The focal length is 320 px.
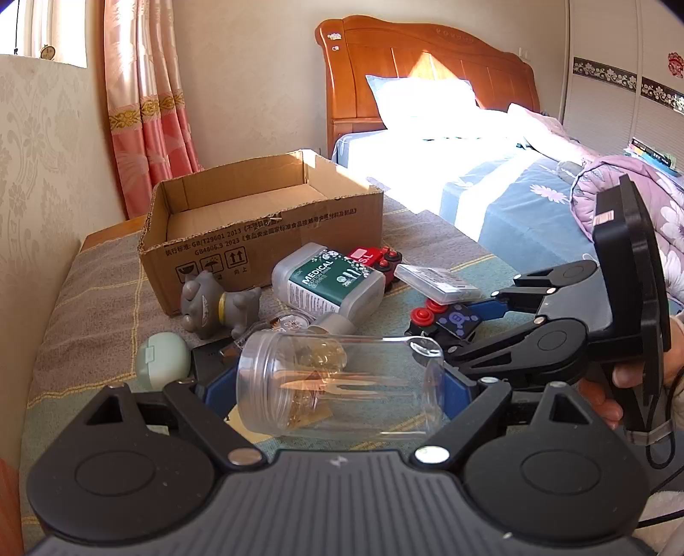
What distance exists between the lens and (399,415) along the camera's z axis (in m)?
0.12

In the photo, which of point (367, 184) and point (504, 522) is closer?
point (504, 522)

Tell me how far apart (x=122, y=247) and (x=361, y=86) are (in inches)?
52.96

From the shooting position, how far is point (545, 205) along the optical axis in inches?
30.51

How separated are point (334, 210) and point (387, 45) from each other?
4.997ft

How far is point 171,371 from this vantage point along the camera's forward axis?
220 mm

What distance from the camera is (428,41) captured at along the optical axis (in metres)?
1.34

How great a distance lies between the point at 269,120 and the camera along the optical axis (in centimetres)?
139.0

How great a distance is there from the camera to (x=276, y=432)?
12.3 cm

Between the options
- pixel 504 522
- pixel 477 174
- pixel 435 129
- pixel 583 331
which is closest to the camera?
pixel 504 522

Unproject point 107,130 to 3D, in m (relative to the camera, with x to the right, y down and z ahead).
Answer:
(-0.684, -0.466, 0.676)

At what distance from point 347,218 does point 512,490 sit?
30.3 centimetres

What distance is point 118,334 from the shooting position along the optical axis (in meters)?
0.27

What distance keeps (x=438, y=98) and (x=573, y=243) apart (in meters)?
1.18

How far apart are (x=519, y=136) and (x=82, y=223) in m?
1.93

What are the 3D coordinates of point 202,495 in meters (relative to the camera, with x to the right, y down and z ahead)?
(-0.025, 0.038, 0.046)

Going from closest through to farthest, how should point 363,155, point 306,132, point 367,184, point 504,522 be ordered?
point 504,522 → point 367,184 → point 363,155 → point 306,132

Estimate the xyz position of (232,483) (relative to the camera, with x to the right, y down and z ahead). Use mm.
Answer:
(-20, 38, 51)

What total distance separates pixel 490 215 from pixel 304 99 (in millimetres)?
1152

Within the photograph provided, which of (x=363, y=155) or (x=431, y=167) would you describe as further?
(x=363, y=155)

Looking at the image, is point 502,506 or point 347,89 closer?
point 502,506

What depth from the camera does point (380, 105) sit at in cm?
132.7

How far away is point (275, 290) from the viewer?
0.29m
